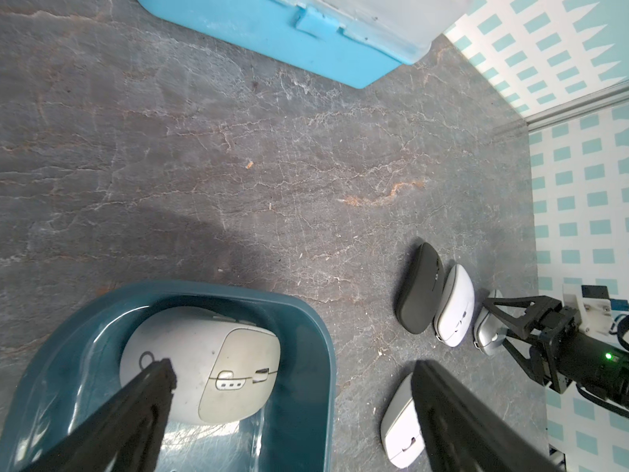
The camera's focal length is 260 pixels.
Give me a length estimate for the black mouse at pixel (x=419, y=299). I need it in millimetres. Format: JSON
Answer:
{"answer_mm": 104}
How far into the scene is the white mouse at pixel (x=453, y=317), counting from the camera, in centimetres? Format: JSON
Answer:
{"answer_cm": 35.0}
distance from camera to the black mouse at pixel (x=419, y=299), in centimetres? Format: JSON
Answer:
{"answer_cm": 31.5}
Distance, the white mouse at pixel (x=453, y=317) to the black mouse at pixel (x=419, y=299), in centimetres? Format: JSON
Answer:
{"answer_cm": 7.8}
